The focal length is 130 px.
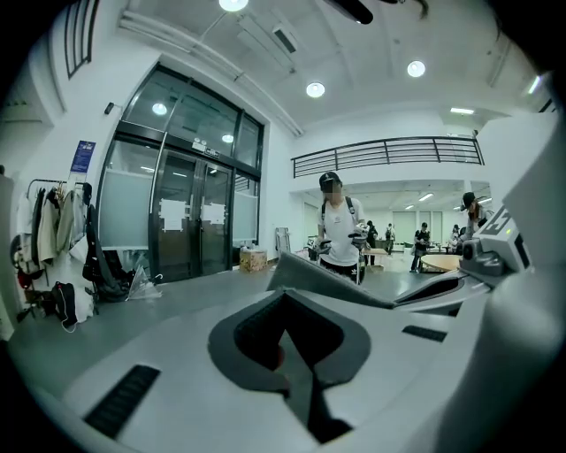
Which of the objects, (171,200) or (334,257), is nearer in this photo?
(334,257)

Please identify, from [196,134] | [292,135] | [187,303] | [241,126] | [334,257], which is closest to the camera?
[334,257]

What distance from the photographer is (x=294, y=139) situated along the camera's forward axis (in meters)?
4.510

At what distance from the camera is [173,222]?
6.488 feet

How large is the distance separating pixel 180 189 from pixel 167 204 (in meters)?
0.366

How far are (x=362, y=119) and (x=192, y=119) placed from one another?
460.6 cm

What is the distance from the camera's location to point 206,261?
2488 mm

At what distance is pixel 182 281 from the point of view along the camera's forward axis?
78.99 inches

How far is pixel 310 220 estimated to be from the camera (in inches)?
229.06

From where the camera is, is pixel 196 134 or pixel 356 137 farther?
pixel 356 137

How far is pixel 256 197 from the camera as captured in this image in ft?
11.868

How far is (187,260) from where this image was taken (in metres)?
2.175

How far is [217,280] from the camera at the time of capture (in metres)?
2.336

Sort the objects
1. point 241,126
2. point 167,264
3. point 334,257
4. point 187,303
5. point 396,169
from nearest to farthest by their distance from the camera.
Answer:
point 334,257
point 187,303
point 167,264
point 396,169
point 241,126

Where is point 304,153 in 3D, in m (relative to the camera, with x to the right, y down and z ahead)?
(0.767, -2.449, 4.218)

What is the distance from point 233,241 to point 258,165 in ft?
7.414

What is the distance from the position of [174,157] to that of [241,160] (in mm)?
1698

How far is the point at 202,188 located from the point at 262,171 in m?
1.764

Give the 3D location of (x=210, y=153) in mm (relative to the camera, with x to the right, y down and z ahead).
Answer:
(-1481, -1489, 2392)

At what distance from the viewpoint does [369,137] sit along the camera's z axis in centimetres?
303.8

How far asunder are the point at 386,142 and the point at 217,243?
5011mm

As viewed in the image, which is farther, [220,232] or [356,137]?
[356,137]

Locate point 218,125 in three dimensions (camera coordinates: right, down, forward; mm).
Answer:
(-1515, -2394, 2583)
